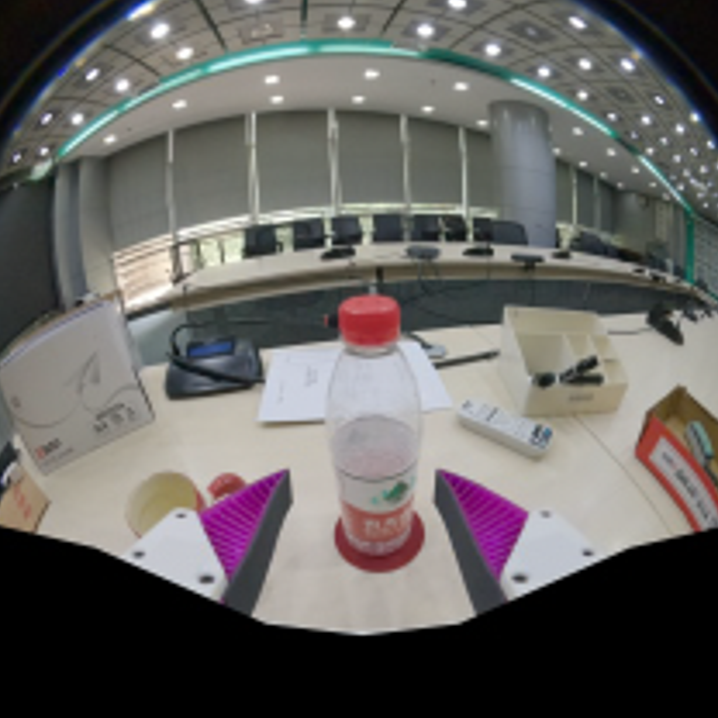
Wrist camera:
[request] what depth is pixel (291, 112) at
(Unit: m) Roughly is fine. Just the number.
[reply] 3.6
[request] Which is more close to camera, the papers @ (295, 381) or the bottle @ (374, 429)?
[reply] bottle
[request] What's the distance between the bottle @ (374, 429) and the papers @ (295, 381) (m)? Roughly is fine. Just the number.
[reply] 0.4
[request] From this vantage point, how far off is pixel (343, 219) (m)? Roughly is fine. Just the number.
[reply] 4.6
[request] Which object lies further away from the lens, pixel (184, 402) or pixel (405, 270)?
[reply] pixel (405, 270)
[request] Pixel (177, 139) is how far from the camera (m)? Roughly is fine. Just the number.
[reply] 3.1
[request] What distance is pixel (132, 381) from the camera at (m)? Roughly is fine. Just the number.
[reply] 0.4
